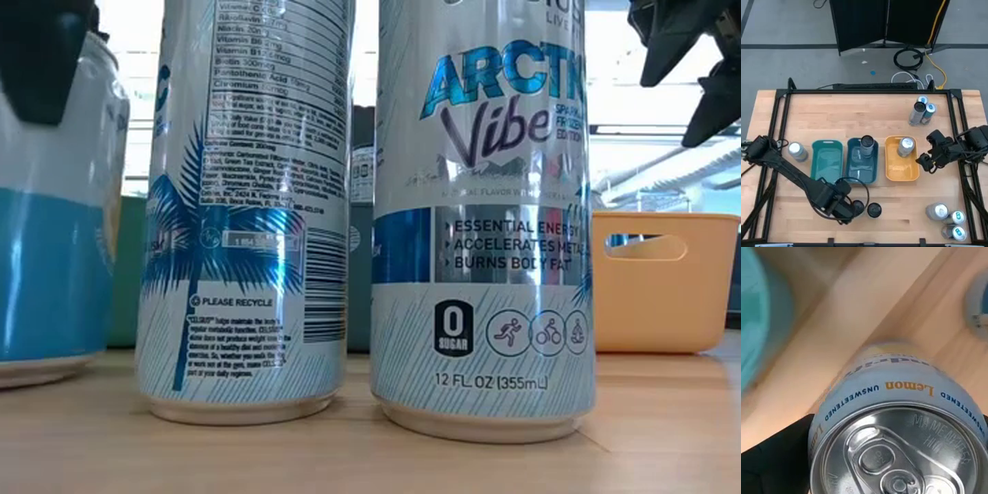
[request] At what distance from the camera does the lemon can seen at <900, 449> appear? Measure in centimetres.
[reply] 7.5
